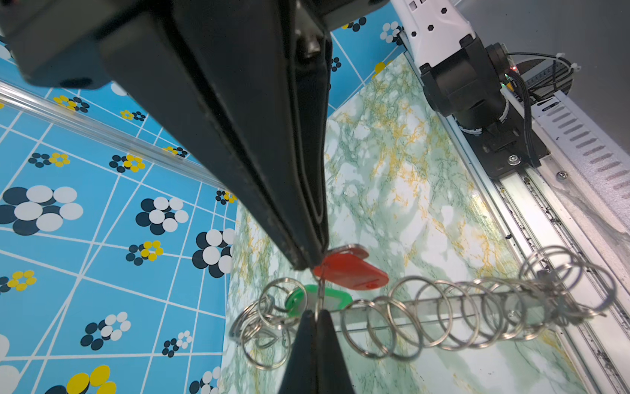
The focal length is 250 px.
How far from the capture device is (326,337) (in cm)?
8.0

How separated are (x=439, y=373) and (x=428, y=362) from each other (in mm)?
15

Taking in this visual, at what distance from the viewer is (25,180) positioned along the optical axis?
1.866ft

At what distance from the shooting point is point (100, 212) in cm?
64.9

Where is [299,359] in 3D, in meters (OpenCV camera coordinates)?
(-0.004, 0.041, 0.072)

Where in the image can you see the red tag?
[351,273]

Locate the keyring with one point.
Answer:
(441, 303)

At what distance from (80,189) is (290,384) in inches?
32.48

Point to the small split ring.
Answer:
(321,286)

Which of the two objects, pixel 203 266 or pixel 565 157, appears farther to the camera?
pixel 203 266

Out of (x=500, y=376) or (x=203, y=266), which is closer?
(x=500, y=376)

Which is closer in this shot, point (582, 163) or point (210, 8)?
point (210, 8)

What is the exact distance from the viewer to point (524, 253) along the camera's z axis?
309 mm

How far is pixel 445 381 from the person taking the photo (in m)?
0.329

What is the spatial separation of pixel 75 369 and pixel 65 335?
68mm

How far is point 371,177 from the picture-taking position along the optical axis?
51.2 centimetres

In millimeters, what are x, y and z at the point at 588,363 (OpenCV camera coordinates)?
(261, 149, 253)

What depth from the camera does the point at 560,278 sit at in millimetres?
273

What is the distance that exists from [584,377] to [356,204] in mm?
350

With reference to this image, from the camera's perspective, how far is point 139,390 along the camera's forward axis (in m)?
0.584
